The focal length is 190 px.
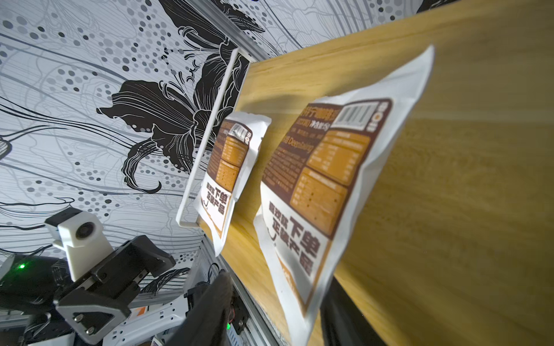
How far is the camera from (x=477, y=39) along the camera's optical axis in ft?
0.290

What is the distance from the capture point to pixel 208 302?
0.072 metres

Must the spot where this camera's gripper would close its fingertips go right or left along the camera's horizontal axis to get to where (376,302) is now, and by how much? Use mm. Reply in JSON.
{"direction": "right", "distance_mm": 48}

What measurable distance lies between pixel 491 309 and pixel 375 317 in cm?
4.1

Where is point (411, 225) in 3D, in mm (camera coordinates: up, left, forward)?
(-22, -63, 89)

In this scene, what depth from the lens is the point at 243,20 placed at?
0.622 metres

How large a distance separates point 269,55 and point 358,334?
0.854 meters

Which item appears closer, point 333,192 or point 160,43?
point 333,192

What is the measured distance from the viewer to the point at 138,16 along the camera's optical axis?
0.535m

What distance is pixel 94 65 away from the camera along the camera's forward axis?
516 millimetres

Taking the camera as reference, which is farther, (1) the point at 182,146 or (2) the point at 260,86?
(1) the point at 182,146

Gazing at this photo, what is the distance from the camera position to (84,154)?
0.560 metres

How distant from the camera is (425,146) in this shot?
92mm

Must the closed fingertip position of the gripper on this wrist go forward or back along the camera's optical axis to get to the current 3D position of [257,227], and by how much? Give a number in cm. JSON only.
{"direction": "forward", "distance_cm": 5.1}

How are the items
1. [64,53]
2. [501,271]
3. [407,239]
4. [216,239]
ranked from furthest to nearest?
[64,53] > [216,239] > [407,239] > [501,271]

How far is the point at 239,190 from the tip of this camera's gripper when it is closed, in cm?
7.7

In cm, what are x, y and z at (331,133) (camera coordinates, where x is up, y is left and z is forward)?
(1.7, -2.7, 9.1)

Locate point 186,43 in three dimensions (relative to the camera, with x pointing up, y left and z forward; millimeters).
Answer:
(388, 282, 622)

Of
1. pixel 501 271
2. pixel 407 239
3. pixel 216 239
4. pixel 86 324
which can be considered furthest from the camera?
pixel 86 324

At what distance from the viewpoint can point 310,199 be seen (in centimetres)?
8.5

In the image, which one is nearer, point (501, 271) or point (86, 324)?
point (501, 271)

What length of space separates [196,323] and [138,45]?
72.5 centimetres

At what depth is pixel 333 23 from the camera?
46.7 cm

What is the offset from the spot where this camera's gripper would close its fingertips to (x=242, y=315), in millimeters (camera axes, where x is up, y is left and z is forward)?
(-359, 98, 501)

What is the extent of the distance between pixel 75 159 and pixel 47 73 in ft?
0.675

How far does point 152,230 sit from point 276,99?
0.786 meters

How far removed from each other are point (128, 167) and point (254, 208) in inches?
25.86
